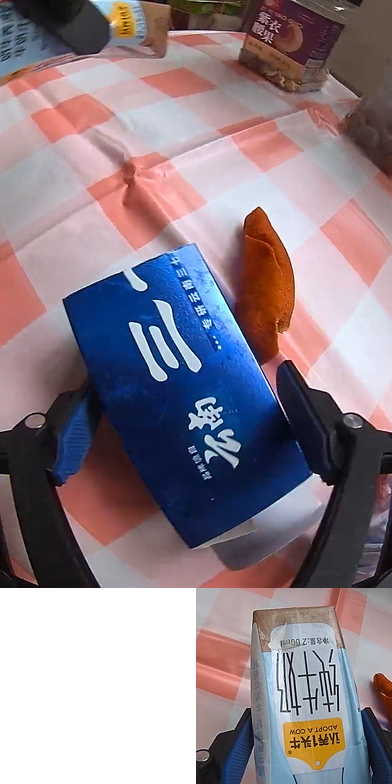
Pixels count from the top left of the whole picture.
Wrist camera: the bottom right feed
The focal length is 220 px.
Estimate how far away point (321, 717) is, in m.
0.097
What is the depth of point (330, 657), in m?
0.109
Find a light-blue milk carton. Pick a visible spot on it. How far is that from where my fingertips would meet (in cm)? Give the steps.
Where the fingertips would meet: pixel (308, 716), depth ≈ 13.1 cm
Light-blue milk carton: pixel (306, 708), depth ≈ 9.8 cm
Forward = object depth - fingertip depth = 9.8 - 13.1 = -3.3 cm
Right of the fingertips ≈ -0.1 cm
Down from the fingertips ≈ -1.2 cm
Distance = sqrt(forward^2 + right^2 + down^2) = sqrt((-3.3)^2 + (-0.1)^2 + (-1.2)^2) = 3.5 cm
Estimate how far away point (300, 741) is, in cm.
9.1
